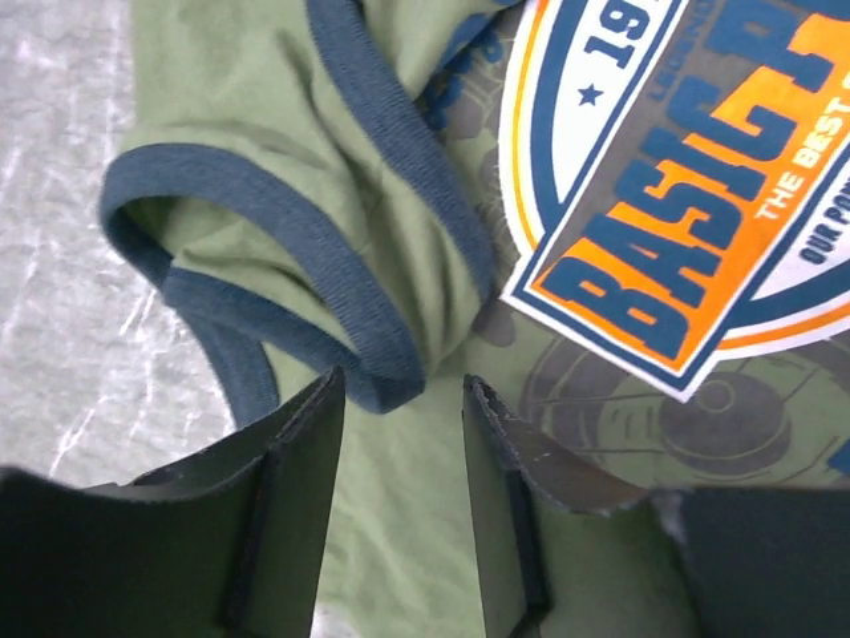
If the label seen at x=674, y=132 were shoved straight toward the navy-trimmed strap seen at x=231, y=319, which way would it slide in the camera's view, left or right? left
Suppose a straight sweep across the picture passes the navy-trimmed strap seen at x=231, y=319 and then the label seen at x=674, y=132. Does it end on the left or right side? right
